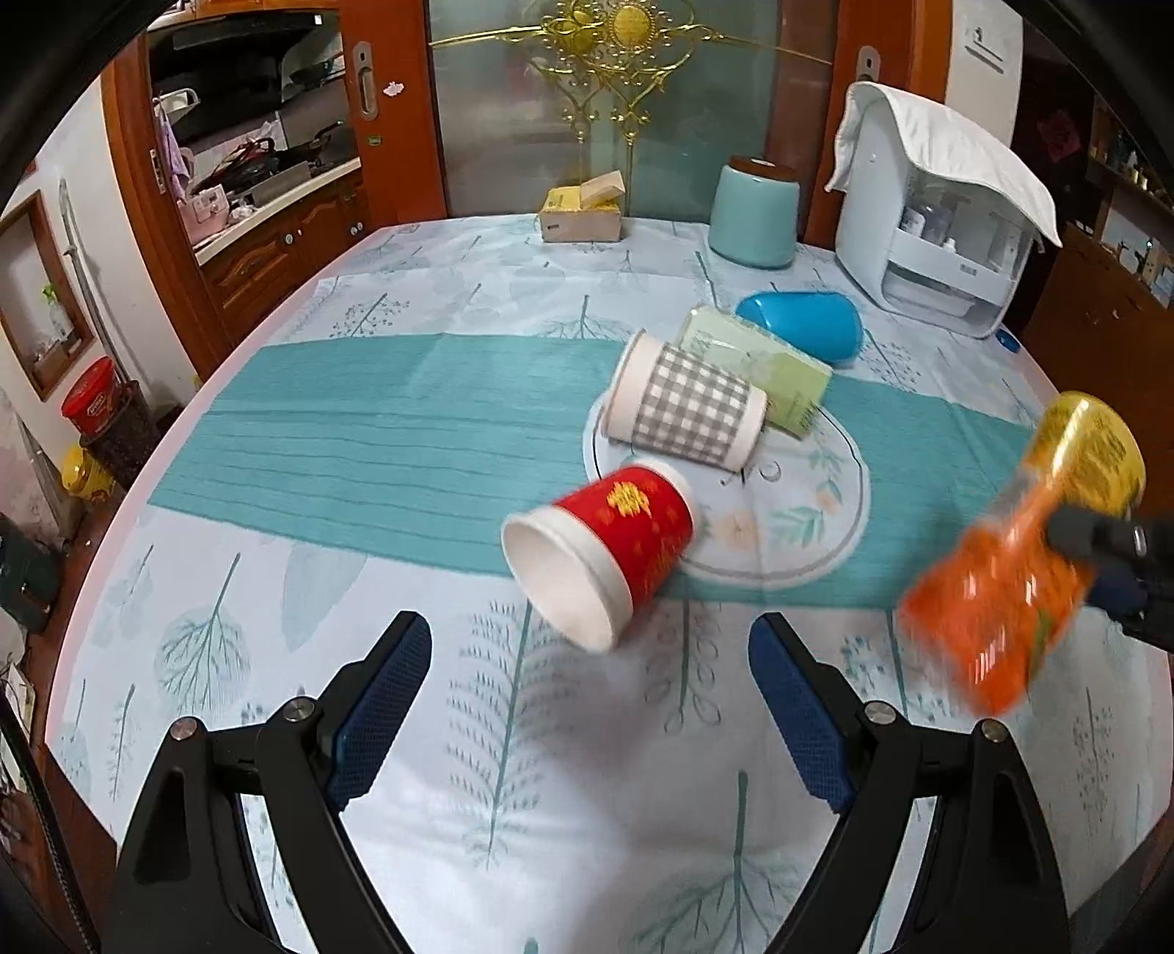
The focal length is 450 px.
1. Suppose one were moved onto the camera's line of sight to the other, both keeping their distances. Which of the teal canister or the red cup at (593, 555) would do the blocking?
The red cup.
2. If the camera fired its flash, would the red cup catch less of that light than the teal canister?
No.
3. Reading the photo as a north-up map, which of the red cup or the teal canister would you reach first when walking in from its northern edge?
The teal canister.
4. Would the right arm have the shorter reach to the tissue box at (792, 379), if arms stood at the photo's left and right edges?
Yes.
